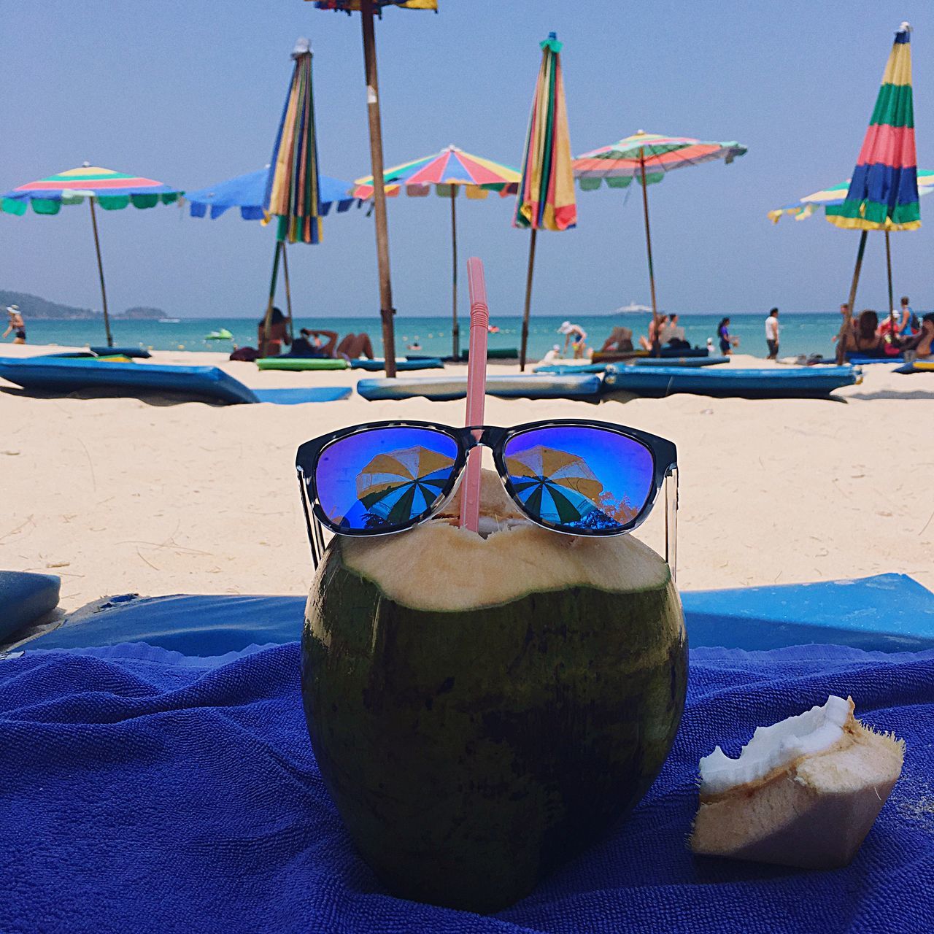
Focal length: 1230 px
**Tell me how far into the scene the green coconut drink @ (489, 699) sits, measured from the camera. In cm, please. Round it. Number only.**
44

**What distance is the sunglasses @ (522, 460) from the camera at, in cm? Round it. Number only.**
48

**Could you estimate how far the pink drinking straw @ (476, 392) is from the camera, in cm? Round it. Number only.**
48

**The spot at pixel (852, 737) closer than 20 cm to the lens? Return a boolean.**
False

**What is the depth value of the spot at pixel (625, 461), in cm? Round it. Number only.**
49

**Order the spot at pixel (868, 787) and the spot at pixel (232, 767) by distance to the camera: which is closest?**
spot at pixel (868, 787)

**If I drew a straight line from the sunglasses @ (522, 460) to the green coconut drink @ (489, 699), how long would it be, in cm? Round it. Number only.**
9

